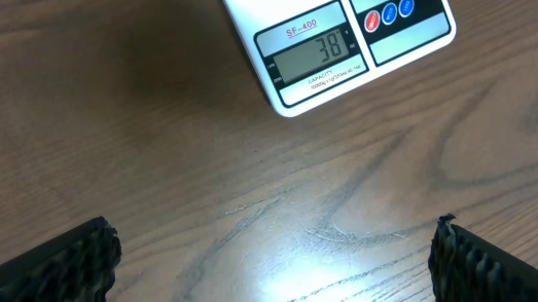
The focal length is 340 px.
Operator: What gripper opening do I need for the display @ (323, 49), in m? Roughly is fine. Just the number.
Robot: 0.02
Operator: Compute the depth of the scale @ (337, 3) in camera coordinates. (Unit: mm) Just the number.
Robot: 233
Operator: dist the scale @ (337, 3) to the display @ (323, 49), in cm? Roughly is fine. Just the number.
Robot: 3
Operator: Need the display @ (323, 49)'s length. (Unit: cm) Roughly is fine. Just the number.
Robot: 5
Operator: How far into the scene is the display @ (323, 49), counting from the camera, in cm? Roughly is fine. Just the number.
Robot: 23
